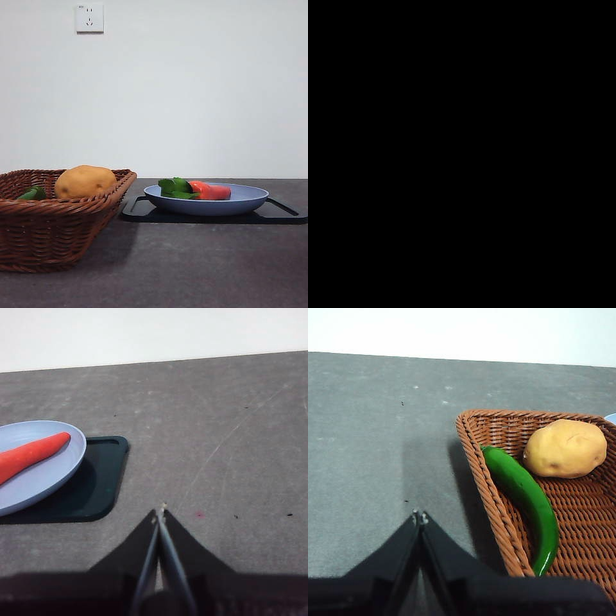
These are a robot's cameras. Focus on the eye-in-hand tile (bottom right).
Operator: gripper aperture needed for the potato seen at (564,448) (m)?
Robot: 0.085 metres
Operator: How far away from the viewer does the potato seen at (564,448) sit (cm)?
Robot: 29.8 centimetres
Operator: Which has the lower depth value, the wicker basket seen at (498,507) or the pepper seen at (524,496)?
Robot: the wicker basket
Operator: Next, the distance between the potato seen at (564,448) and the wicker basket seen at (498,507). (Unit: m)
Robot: 0.131 metres
